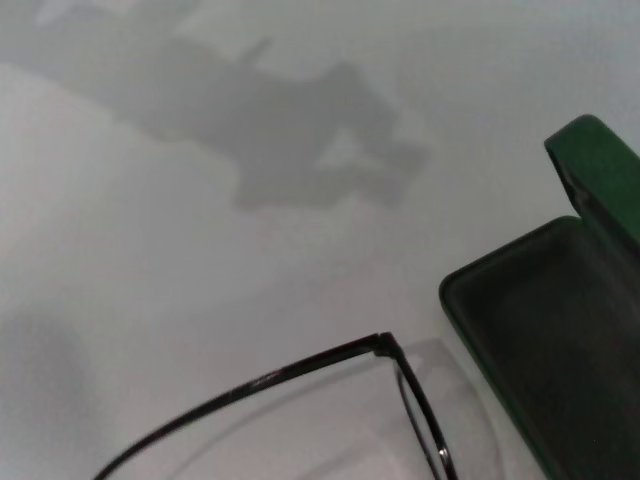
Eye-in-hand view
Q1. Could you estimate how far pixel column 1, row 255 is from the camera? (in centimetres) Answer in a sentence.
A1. The camera sees pixel column 1, row 255 at a depth of 27.6cm.

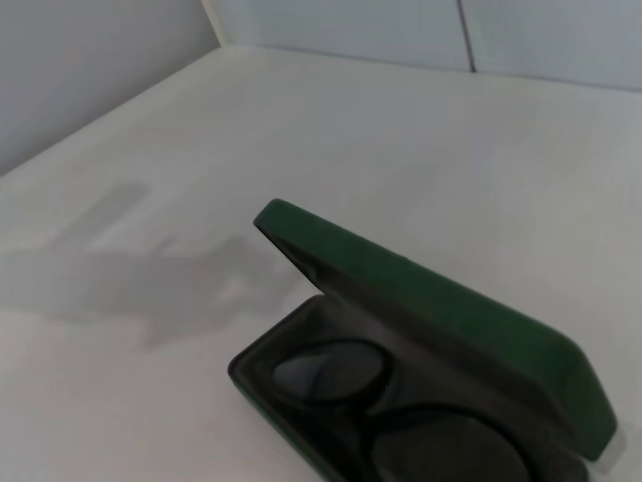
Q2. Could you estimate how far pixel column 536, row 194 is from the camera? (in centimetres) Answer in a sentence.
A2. The camera sees pixel column 536, row 194 at a depth of 41.6cm.

